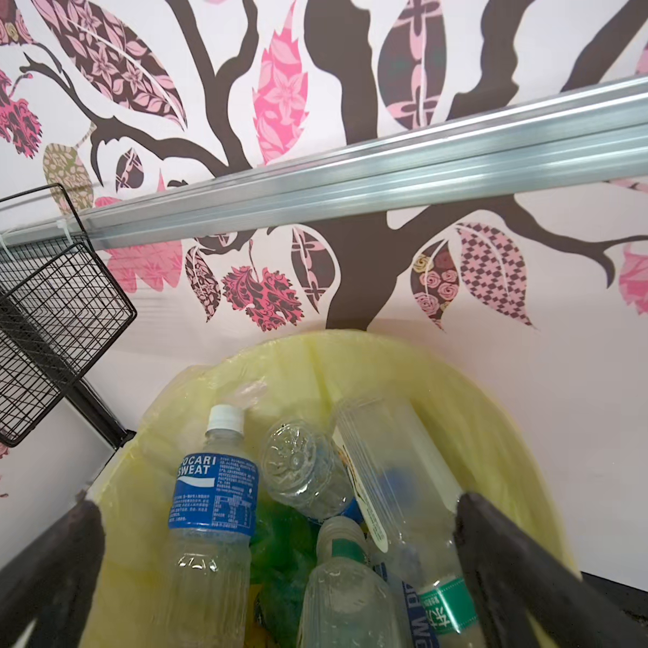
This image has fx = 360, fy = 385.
Query: Which side of the green label located at [449, 606], right or left in the camera view, faces away from the white cap located at [225, 414]?
Result: right
Query: Measuring sideways from the white cap located at [225, 414], which edge of the frame, right or left, could a ruler reach in the shortest distance?
Result: left
Query: Swinging the camera right or left: which one points it more at the green label located at [449, 606]?
Result: right
Query: Taking the top-left corner as the origin, which would have the minimum y pixel coordinate, the white cap located at [225, 414] or the green label located at [449, 606]?
Result: the white cap
